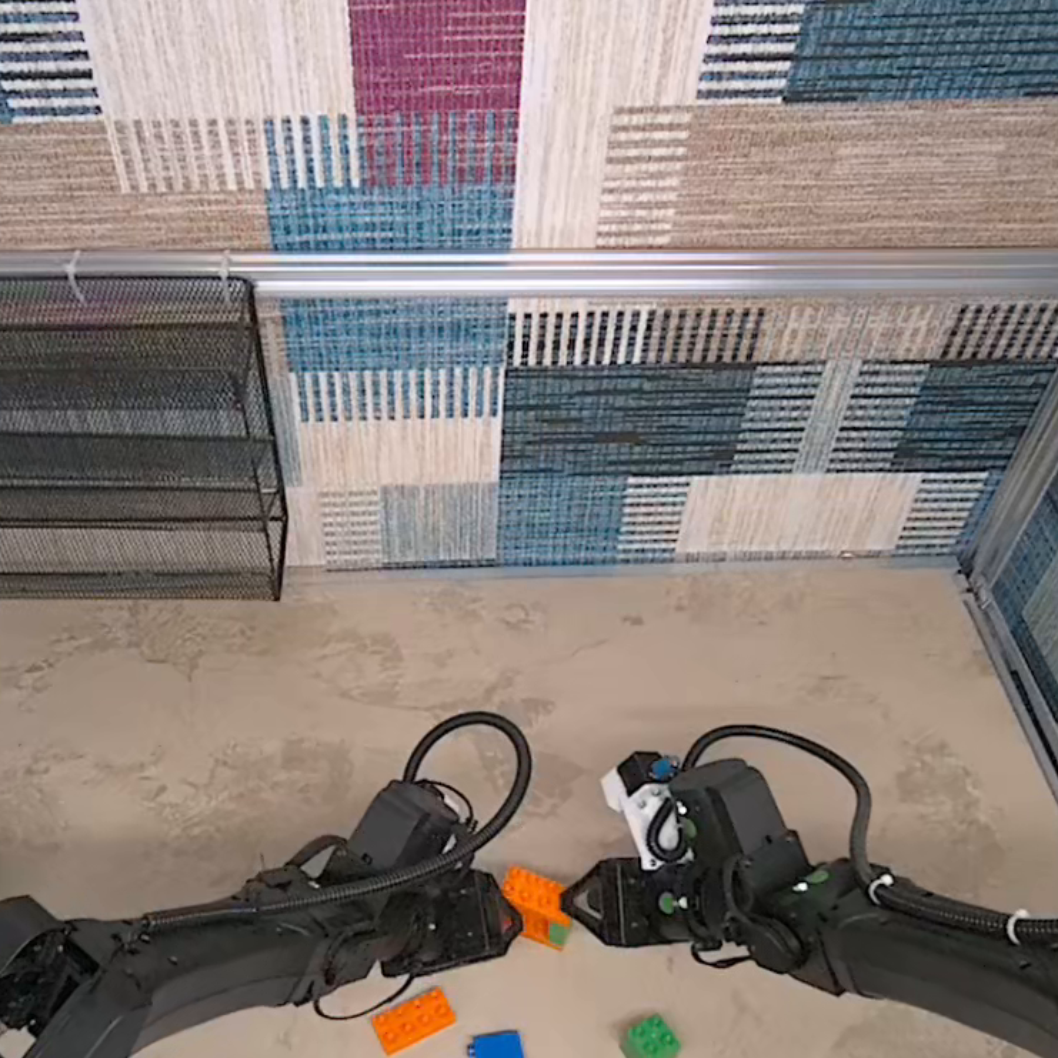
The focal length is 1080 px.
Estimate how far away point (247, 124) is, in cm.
87.5
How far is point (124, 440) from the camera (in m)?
1.125
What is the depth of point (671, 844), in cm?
82.0
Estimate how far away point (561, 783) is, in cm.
105.5
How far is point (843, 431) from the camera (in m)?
1.148
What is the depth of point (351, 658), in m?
1.157
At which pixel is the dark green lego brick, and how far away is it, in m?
(651, 1044), 0.858 m
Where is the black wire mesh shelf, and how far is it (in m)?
(59, 436), 1.120 m
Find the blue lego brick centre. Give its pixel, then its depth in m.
(499, 1055), 0.895 m
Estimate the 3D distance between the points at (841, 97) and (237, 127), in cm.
48.7
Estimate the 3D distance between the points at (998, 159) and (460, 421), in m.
0.524
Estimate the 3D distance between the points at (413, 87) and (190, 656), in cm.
59.6
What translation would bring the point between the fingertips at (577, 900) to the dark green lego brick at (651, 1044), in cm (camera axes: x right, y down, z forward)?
5.1, 10.3, -5.3
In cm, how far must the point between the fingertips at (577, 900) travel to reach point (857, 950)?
30.6
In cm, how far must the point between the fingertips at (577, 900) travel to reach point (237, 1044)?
30.7
